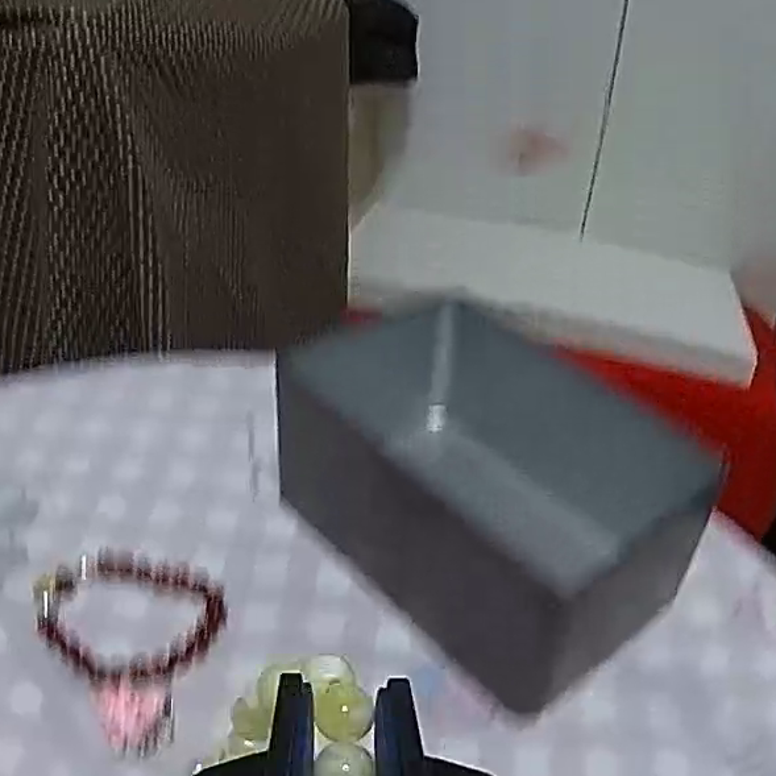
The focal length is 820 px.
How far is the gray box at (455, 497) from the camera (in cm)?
31.2
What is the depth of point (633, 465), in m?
0.293
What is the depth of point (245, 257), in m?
0.850
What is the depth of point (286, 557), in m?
0.316
